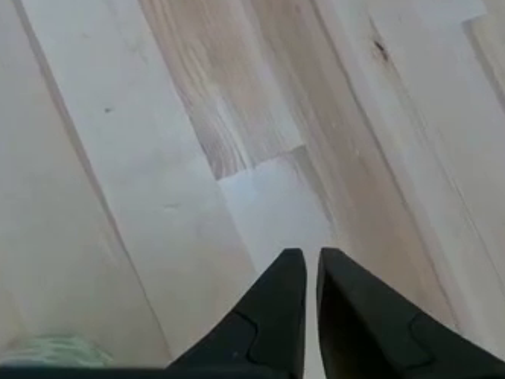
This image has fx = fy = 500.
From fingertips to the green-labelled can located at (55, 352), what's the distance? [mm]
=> 117
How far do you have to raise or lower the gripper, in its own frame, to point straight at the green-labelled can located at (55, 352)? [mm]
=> 63 down
